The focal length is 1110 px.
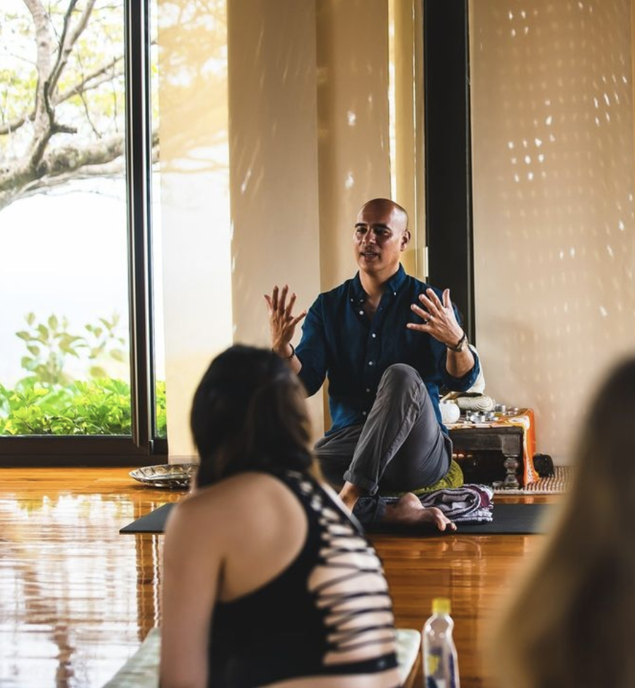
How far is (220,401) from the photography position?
1.49m

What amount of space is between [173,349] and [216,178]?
0.86 meters

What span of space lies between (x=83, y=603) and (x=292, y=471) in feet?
5.33

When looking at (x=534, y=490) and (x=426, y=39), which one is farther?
(x=426, y=39)

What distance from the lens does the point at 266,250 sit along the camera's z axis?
17.8 feet

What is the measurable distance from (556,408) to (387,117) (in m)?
1.65

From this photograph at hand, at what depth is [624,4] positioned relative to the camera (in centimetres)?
538

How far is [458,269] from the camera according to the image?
5469 millimetres

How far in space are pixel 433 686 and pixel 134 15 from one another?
4.74m

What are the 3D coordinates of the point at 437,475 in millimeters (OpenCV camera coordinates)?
(413, 452, 3812)

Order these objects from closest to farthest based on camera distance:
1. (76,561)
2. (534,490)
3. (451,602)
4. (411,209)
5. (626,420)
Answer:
(626,420)
(451,602)
(76,561)
(534,490)
(411,209)

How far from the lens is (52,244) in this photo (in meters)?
5.97

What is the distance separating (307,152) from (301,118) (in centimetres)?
17

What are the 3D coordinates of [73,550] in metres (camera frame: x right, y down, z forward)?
(-0.80, 0.68, 3.63)

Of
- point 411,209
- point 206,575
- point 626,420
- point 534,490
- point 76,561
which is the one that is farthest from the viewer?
point 411,209

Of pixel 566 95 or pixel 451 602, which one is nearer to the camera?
pixel 451 602

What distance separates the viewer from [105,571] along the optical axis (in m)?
3.29

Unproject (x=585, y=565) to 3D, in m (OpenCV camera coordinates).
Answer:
(0.19, 0.16, 0.80)

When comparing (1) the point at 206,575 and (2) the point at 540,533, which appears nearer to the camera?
(1) the point at 206,575

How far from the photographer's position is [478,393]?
5.20m

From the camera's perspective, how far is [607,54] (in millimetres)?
5406

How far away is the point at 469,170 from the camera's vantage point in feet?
18.2

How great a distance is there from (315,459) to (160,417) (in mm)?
4457
